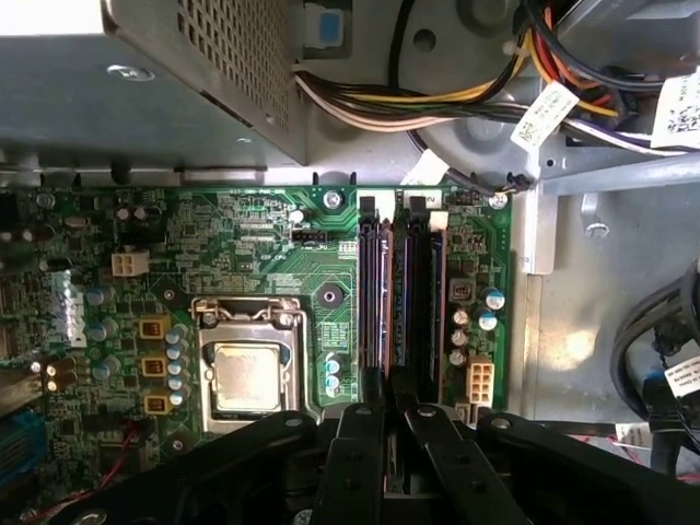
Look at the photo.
Depth estimate for point (516, 71), please. 6.7 inches
What's the straight distance from point (592, 106) over to point (429, 349)? 4.4 inches
what depth is the CPU near (246, 375) at 7.8 inches
What's the camera's distance to the ram near (385, 329)? 7.0 inches
Find the distance between the ram near (385, 329) and the CPU near (246, 375). 2.8 inches
Guess how far point (592, 106) is from the lens. 6.3 inches
What's the camera depth reading for point (500, 117)? 7.1 inches
